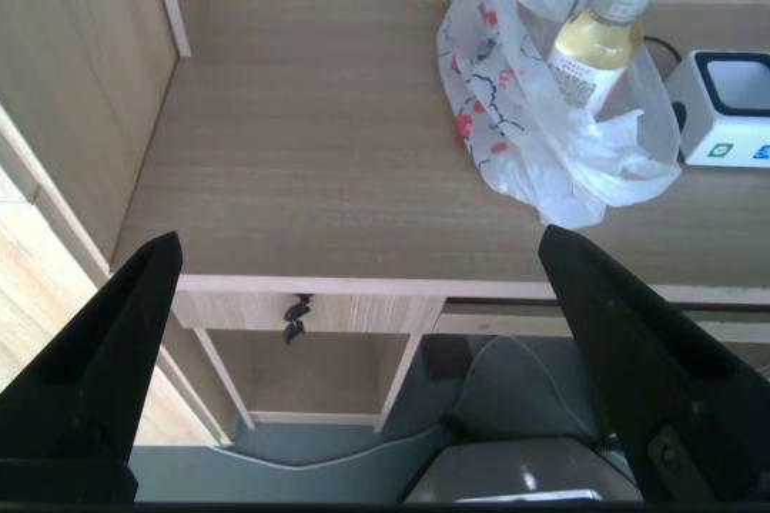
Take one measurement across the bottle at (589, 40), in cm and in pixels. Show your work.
True span ~ 6.3 cm
Opposite edges: (564, 25), (628, 64)
Apparent span = sqrt((628 - 564)**2 + (64 - 25)**2) = 75 px
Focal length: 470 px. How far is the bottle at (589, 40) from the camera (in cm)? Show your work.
Depth = focal length * true span / apparent span = 470 * 6.3 / 75 = 39.5 cm
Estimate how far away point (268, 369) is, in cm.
100.5
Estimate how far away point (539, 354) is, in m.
1.138
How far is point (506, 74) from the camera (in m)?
0.450
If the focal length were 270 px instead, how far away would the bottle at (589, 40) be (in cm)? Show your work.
Depth = focal length * true span / apparent span = 270 * 6.3 / 75 = 22.7 cm
